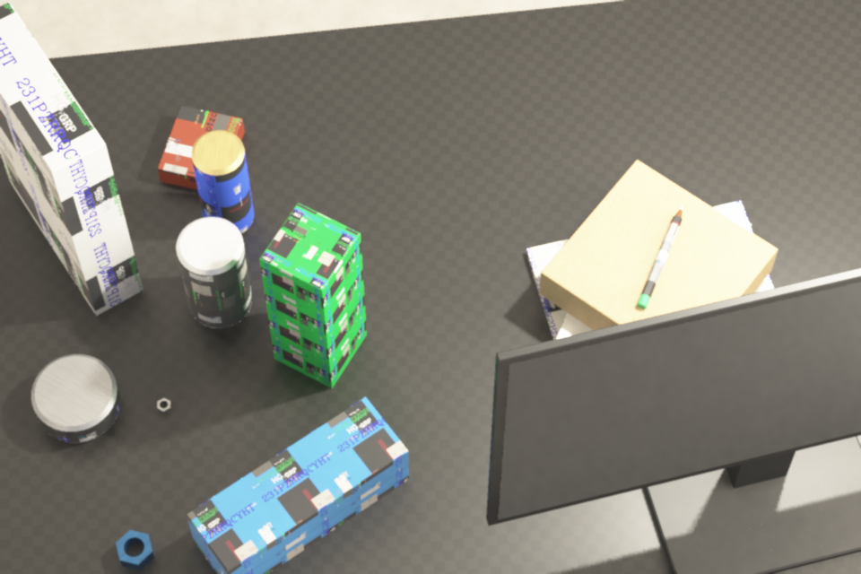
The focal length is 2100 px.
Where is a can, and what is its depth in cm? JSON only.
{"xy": [223, 178], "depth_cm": 209.5}
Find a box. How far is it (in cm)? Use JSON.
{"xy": [300, 493], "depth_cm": 199.0}
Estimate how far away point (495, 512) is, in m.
1.922
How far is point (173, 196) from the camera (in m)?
2.227
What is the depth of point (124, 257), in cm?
210.0
